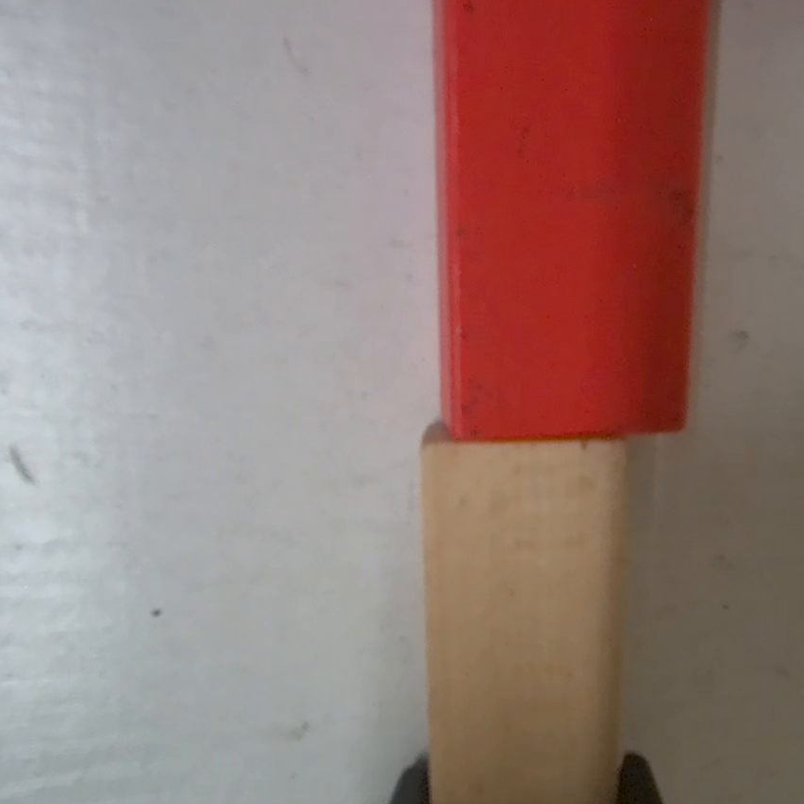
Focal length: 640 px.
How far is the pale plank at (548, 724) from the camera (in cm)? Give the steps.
Physical size ≈ 2.4 cm
Endpoints: (428, 724), (619, 724)
Size in the image = 619 - 428 = 191 px
Distance from the camera = focal length * physical size / size in the image = 640 * 2.4 / 191 = 8.0 cm
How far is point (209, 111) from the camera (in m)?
0.07
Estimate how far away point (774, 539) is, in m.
0.10
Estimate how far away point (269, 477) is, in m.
0.09
